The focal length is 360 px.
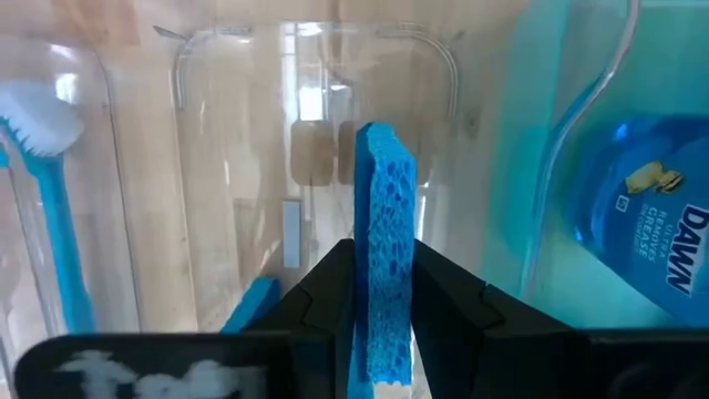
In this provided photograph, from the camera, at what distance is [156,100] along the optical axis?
189 mm

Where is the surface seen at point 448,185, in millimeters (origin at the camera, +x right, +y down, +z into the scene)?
(50, -6, 191)

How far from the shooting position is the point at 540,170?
0.608ft

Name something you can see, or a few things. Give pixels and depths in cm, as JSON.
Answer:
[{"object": "blue sponge", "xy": [381, 222], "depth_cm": 8.4}]

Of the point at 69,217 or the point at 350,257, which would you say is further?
the point at 69,217

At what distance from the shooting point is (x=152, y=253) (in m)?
0.213

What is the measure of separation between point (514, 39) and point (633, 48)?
0.055m

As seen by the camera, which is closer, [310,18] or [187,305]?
[310,18]

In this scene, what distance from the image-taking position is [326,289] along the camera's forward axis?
0.072 meters

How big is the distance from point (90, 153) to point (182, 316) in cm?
11.0

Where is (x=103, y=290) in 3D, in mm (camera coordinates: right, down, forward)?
(-156, 59, 223)

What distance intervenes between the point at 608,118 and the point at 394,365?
0.545ft

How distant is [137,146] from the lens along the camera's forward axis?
0.646 feet

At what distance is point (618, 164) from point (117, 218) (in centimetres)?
25.9

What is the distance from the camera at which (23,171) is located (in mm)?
205

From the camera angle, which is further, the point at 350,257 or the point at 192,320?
the point at 192,320

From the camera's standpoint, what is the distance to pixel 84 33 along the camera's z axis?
0.183 meters

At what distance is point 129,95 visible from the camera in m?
0.190
